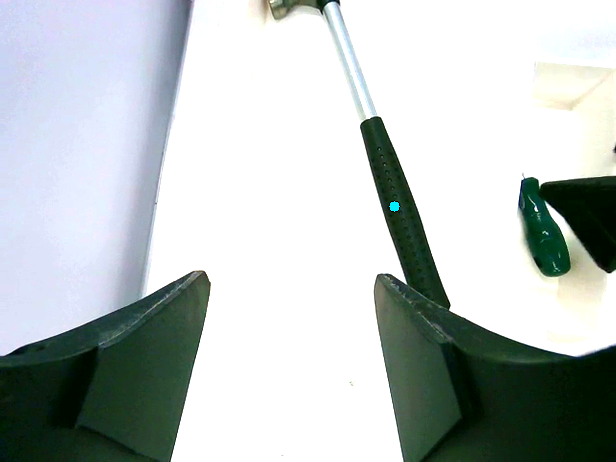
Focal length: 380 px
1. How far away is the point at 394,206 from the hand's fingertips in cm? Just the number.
10.7
